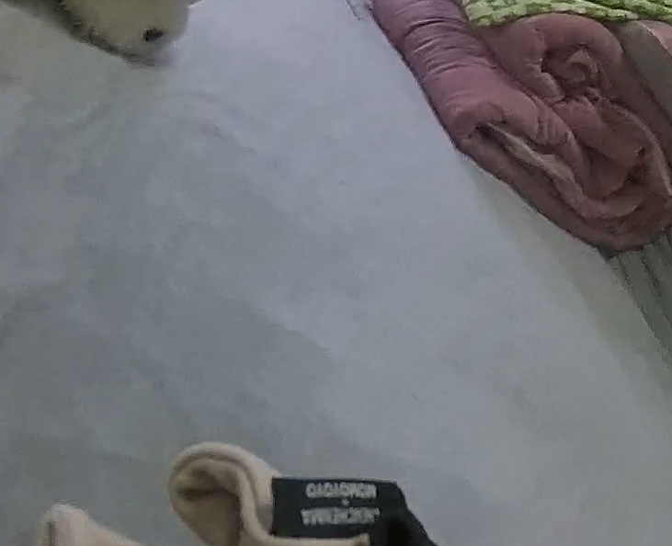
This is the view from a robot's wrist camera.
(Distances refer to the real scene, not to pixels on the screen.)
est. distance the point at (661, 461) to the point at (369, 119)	52.3 cm
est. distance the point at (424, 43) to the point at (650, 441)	77.8 cm
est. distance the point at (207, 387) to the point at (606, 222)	106.3 cm
